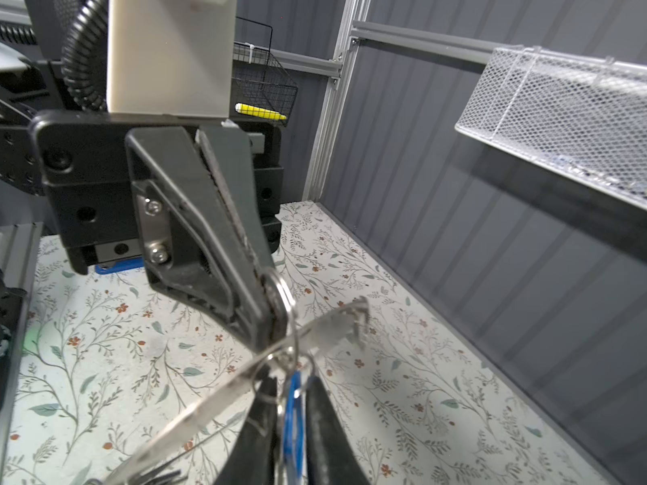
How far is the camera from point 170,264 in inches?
4.36

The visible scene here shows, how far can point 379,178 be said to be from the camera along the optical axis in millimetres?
747

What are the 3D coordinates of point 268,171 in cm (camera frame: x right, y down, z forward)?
(-3.0, -3.5, 14.2)

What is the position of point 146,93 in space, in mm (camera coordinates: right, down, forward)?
(-74, -58, 104)

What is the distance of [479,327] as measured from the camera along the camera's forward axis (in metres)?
0.615

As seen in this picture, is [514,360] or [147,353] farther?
[514,360]

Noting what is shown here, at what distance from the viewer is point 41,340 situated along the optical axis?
36.7cm

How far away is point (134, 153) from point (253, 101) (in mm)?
614

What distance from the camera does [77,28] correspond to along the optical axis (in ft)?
0.315

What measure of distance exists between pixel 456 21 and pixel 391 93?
17.1cm

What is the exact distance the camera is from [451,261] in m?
0.635

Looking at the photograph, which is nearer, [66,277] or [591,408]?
[66,277]

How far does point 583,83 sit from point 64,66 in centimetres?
49.2

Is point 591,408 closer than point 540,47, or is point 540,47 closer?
point 540,47

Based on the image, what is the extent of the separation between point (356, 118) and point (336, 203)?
0.821ft

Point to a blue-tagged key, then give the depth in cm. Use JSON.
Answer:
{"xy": [292, 423], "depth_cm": 7.4}

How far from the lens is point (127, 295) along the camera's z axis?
46.4cm

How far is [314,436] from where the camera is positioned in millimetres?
70
